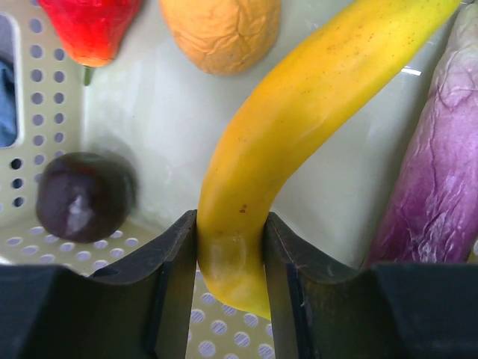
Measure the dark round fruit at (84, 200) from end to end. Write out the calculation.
Real size: about 6.1 cm
Endpoints: (74, 241), (96, 154)
Apparent size = sqrt((96 - 74)^2 + (241 - 154)^2) = 90 px
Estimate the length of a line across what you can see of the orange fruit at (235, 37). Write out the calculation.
Real size: about 5.1 cm
Endpoints: (173, 37), (275, 37)
Apparent size = 275 - 173 = 102 px
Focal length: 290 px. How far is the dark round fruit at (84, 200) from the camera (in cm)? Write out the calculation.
Depth = focal length * real size / apparent size = 290 * 6.1 / 90 = 19.7 cm
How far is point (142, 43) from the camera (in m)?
0.196
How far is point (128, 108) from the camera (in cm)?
21.5
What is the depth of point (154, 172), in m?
0.222
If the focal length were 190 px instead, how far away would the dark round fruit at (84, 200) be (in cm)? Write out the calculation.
Depth = focal length * real size / apparent size = 190 * 6.1 / 90 = 12.9 cm
